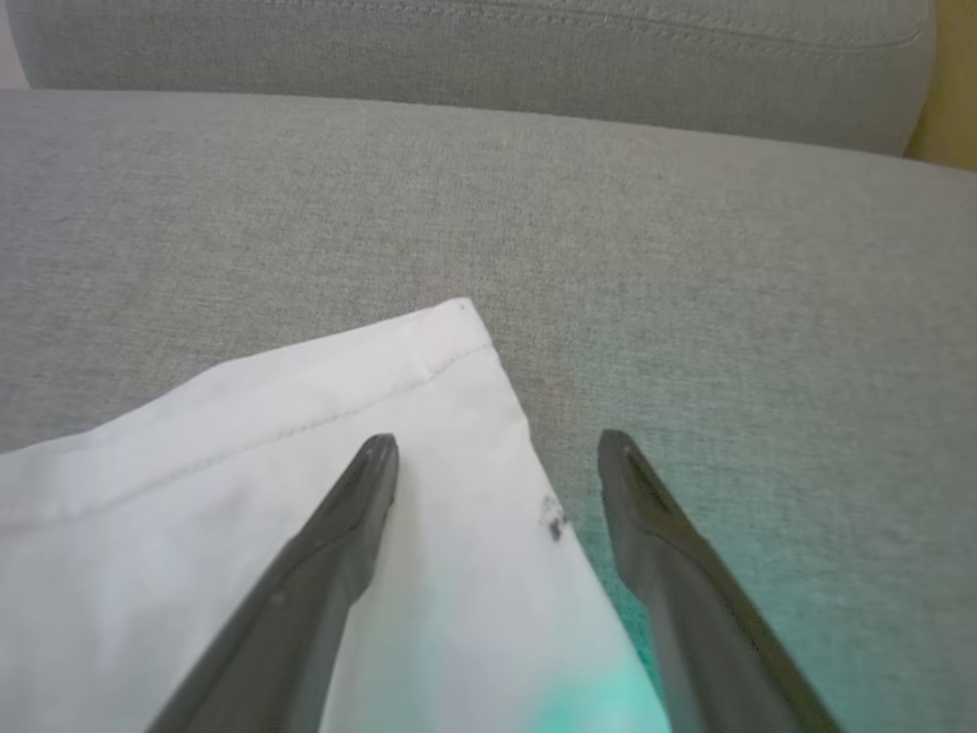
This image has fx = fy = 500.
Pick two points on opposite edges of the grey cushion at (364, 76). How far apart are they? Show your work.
Actual span ≈ 50.1 cm
Opposite edges: (27, 76), (928, 76)
Span in pixels = 928 - 27 = 901 px
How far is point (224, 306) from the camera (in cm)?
12.6
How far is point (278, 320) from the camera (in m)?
0.125
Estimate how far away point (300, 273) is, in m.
0.132
